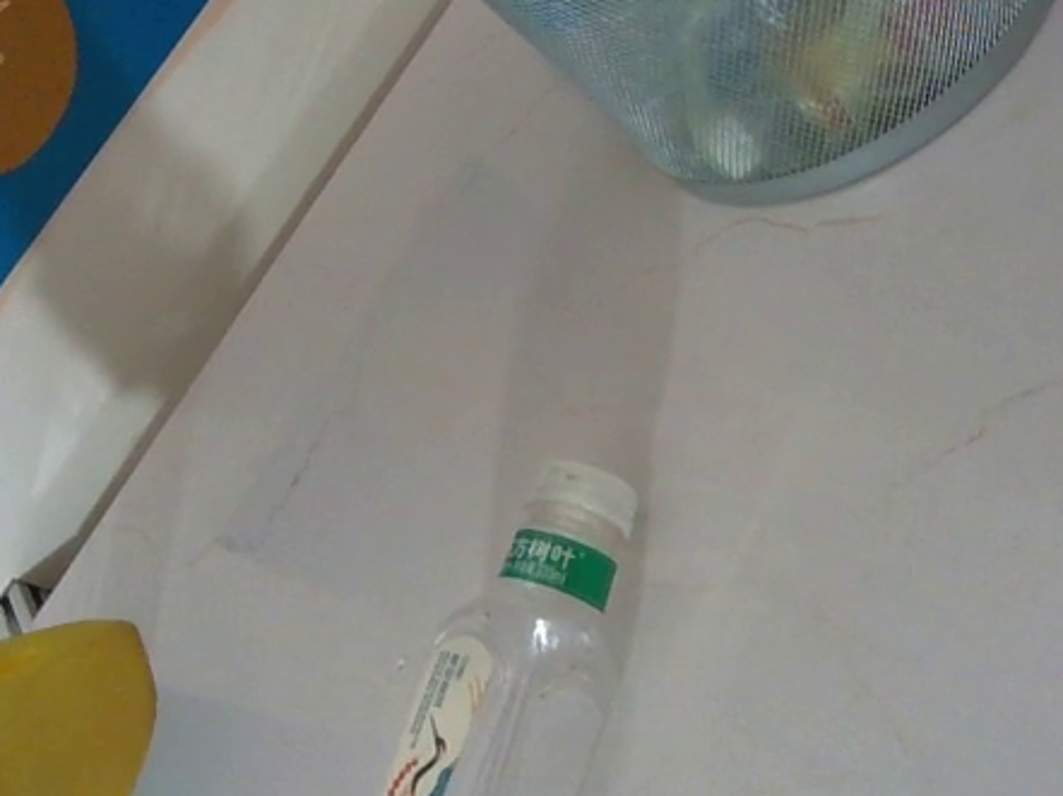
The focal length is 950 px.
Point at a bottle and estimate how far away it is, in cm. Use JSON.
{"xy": [499, 737], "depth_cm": 29.9}
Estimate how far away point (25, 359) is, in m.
0.675
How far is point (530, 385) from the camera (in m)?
0.458
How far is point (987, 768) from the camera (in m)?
0.259
